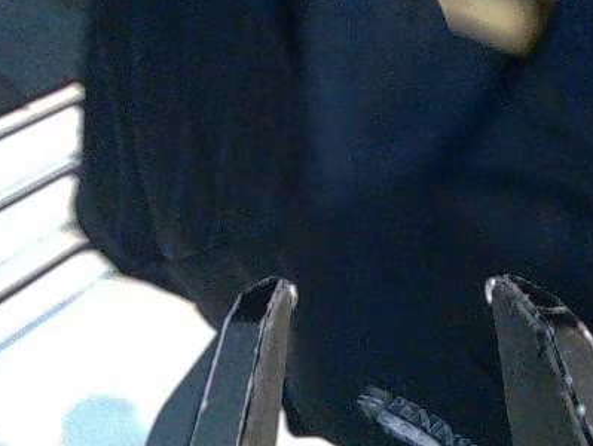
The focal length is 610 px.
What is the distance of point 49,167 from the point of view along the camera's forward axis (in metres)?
0.938

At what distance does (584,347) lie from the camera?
3.22 inches

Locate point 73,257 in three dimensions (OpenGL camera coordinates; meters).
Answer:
(-0.315, -0.049, -0.892)

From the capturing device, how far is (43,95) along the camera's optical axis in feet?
3.323

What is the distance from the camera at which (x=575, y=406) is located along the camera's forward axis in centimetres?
7.4

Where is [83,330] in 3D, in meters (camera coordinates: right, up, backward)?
(-0.280, -0.142, -0.838)

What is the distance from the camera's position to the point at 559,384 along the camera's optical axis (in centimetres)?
7.9

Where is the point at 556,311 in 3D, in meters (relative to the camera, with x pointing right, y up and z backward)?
(0.040, -0.014, -0.090)

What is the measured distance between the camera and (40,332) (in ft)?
2.703

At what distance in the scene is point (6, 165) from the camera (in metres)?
0.929

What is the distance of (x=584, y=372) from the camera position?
78 mm

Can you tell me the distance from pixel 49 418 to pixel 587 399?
80.2 cm

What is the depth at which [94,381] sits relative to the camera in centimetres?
80.8
